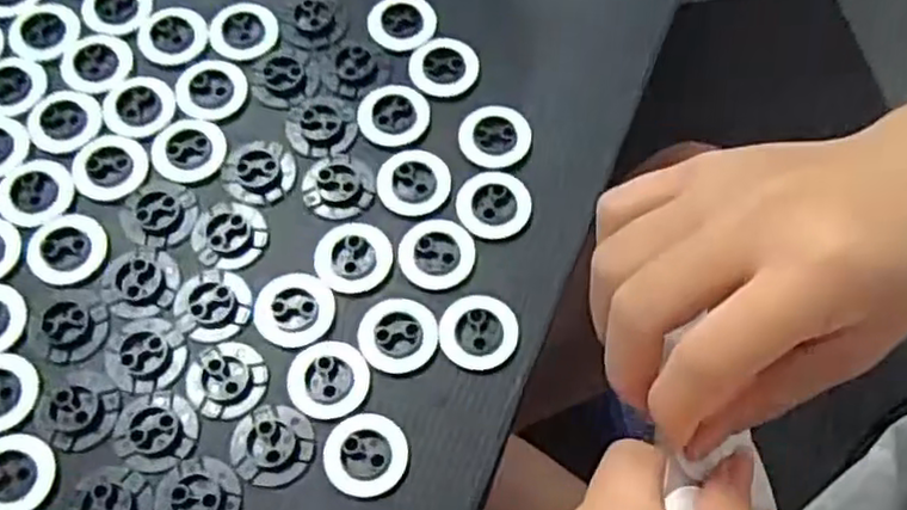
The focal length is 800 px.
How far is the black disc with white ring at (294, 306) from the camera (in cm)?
28.9
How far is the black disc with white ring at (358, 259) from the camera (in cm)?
29.7
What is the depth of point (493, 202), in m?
0.305
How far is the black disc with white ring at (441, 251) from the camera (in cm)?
30.0
